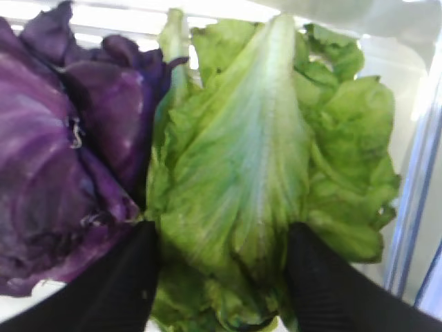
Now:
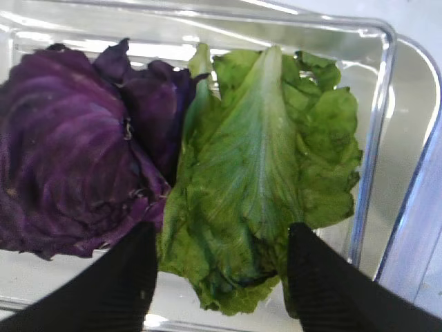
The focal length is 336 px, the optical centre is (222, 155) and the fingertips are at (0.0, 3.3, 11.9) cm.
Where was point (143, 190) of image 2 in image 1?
[101, 216]
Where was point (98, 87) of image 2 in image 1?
[30, 74]
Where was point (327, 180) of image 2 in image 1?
[345, 204]
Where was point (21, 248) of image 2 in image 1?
out of view
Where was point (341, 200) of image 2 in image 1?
[365, 238]
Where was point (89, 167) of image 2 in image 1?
[21, 185]
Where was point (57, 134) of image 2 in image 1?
out of view
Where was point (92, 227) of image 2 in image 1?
[28, 264]
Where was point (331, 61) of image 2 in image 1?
[353, 39]
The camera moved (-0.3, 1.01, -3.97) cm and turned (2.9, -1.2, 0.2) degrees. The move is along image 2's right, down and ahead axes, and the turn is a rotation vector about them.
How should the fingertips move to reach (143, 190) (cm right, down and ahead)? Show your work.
Same point in image 1: (101, 216)
Lens distortion: small
Without the rotation = (101, 216) rotated by (-2.9, 1.2, -0.2) degrees = (108, 234)
Disparity in y = 234 − 190 = 44 px
Pixels from centre = 234 − 155 = 79 px
Depth = (focal length × move down − pixels from centre × move ahead) / disparity = (336 × 1.01 − 79 × (-3.97)) / 44 = (339.36 − (-313.63)) / 44 = 652.99 / 44 = 14.8 cm
Right of the camera = (x − centre x) × depth / focal length = (143 − 222) × 14.8 / 336 = -3.5 cm
Down from the camera = (y − centre y) × depth / focal length = (190 − 155) × 14.8 / 336 = 1.5 cm
Offset = (right, down, depth) − fingertips = (-3.5, 1.5, 14.8) − (0.0, 3.3, 11.9) = (-3.5, -1.8, 2.9) cm
Would the fingertips close on that exact spot? no
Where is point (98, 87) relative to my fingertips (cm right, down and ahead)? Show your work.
Same point in image 1: (30, 74)
Lens distortion: small
Without the rotation = (30, 74) rotated by (-2.9, 1.2, -0.2) degrees = (41, 93)
Disparity in x = 41 − 98 = -57 px
Pixels from centre = 41 − 222 = -181 px
Depth = (focal length × move right − pixels from centre × move ahead) / disparity = (336 × (-0.3) − (-181) × (-3.97)) / (-57) = (-100.8 − 718.57) / (-57) = -819.37 / (-57) = 14.4 cm
Right of the camera = (x − centre x) × depth / focal length = (98 − 222) × 14.4 / 336 = -5.3 cm
Down from the camera = (y − centre y) × depth / focal length = (87 − 155) × 14.4 / 336 = -2.9 cm
Offset = (right, down, depth) − fingertips = (-5.3, -2.9, 14.4) − (0.0, 3.3, 11.9) = (-5.3, -6.2, 2.5) cm
Would the fingertips close on that exact spot? no
